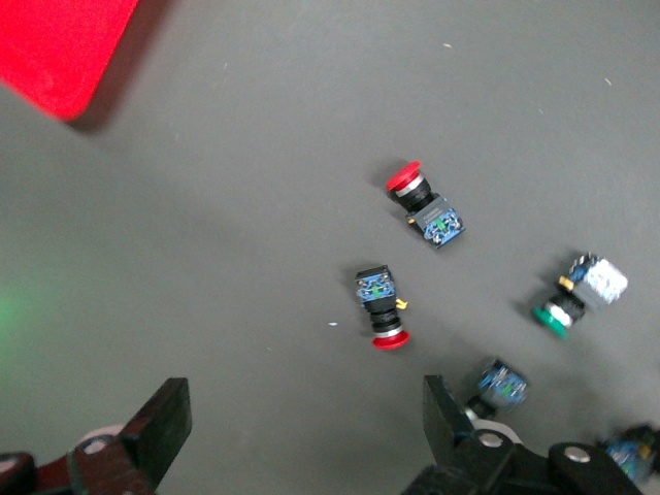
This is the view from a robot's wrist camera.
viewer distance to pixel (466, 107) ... 14 inches
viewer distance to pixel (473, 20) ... 14 inches
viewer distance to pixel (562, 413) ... 17 inches
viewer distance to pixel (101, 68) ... 15 inches
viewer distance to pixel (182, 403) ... 6 inches
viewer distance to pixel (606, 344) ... 16 inches
